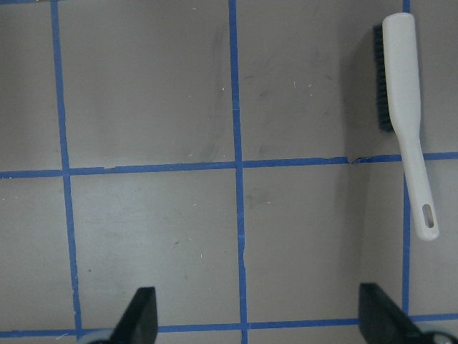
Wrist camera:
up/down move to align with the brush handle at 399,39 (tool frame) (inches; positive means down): -7.7
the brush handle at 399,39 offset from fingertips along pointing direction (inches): 10.6
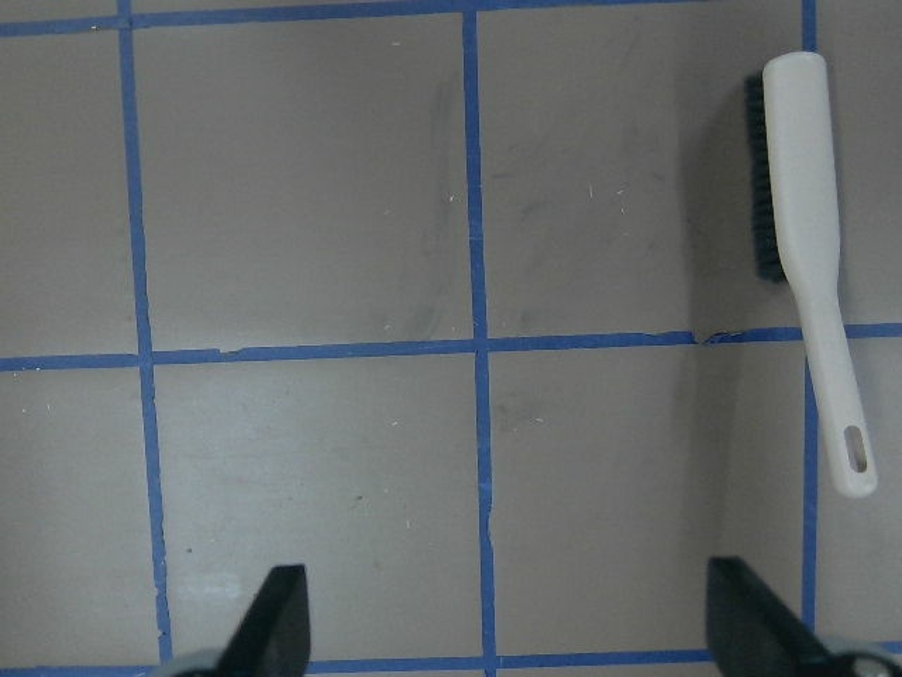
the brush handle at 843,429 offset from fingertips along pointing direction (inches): 9.3
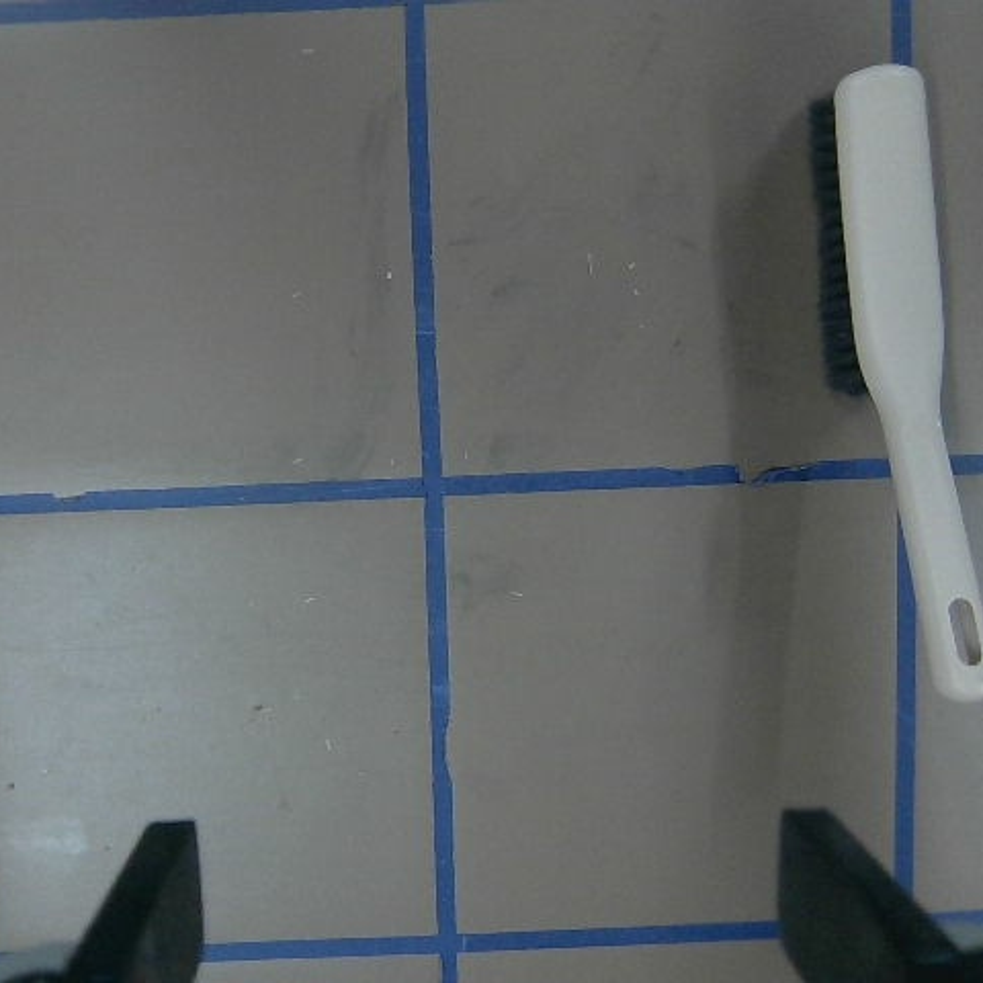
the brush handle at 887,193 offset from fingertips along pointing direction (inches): 10.9
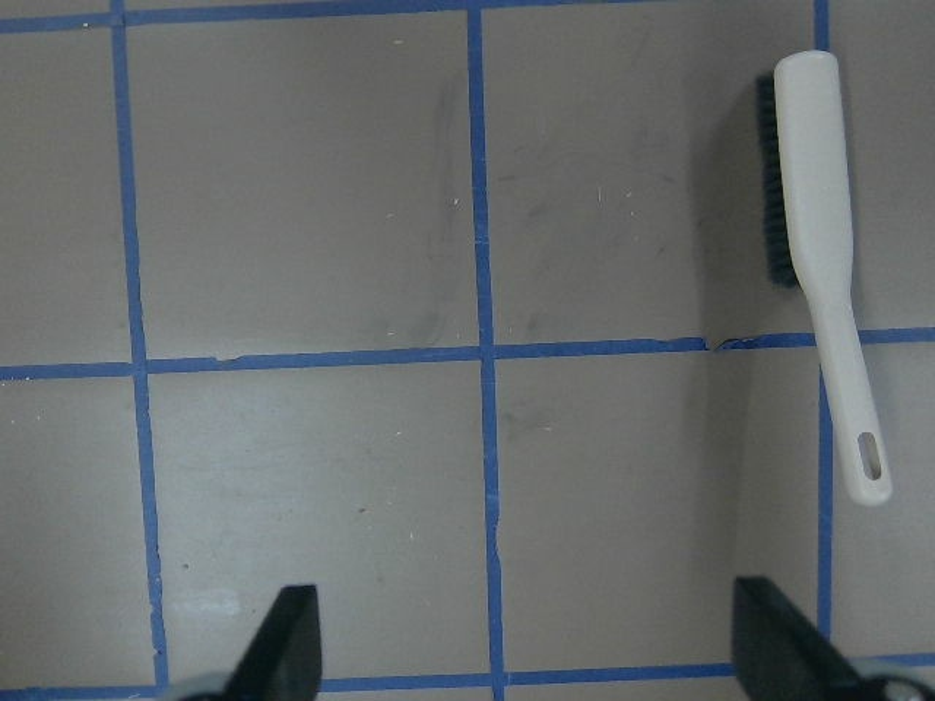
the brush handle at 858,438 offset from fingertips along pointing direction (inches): 9.6
